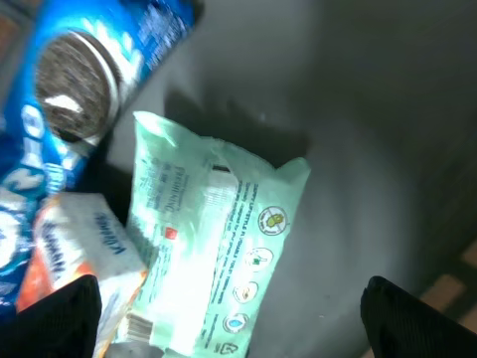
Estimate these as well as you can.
left or right: the orange-and-white packet at (72,248) position relative to gripper in the image?
=> left
The blue cookie pack at (39,149) is the goal: which vertical direction on screen gets the pale green packet at (206,248) there?
=> up
Hey, if I want the gripper to line up with the barcode at (139,328), should it head down or up in the picture?
=> down
The gripper won't move. Which way, right or left in this image, does the barcode at (139,328) have to travel to get in line with it?
=> right
right or left: where does the blue cookie pack at (39,149) have to go to get to the pale green packet at (206,248)?
=> right
Which way, up or down in the image, would the barcode at (139,328) have to slide to end up at the orange-and-white packet at (72,248)?
=> up
